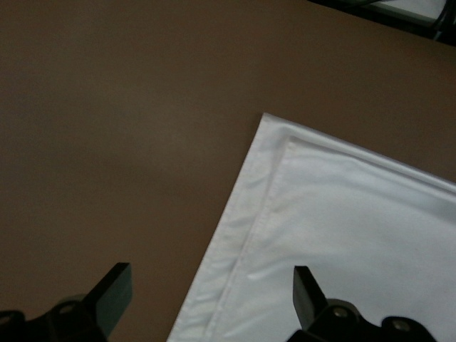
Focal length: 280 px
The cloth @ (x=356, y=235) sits 24.4 centimetres from the gripper's fingertips.
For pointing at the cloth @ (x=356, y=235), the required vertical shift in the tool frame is down.
